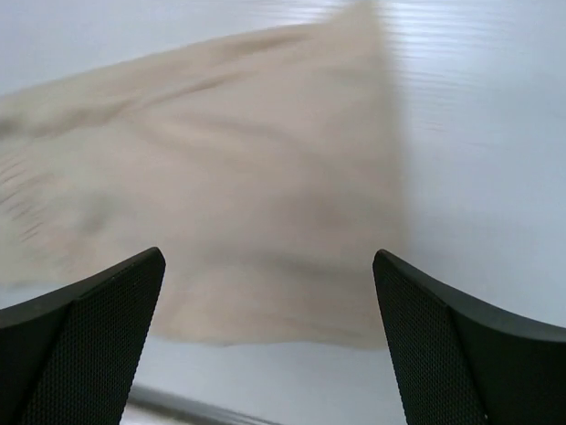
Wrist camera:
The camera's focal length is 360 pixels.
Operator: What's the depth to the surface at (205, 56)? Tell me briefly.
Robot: The surface at (205, 56) sits 28.3 centimetres from the camera.
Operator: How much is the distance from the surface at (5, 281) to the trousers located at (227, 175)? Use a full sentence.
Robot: The direct distance between the surface at (5, 281) and the trousers located at (227, 175) works out to 31.3 centimetres.
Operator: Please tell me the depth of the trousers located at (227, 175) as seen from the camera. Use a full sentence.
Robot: The camera is separated from the trousers located at (227, 175) by 30.2 centimetres.
